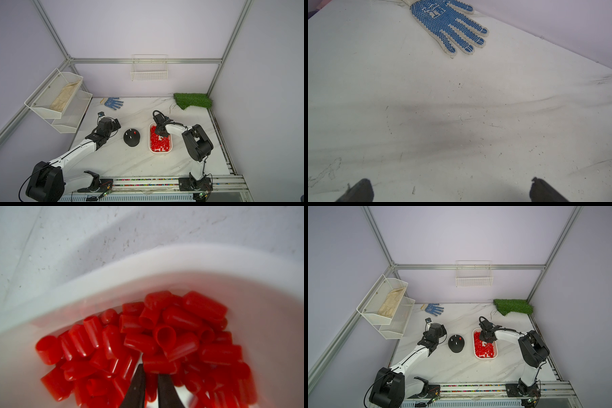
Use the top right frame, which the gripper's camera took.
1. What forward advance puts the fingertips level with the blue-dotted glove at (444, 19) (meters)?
0.337 meters
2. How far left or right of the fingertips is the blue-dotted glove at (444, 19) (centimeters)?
2.4 centimeters left
